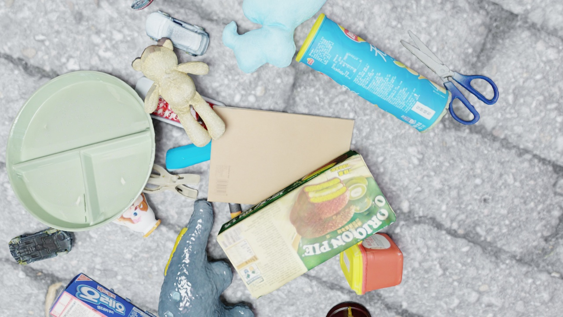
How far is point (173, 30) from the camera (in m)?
0.551
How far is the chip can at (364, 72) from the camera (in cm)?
56.1
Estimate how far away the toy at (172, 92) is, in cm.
55.9
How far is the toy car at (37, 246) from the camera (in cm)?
65.5
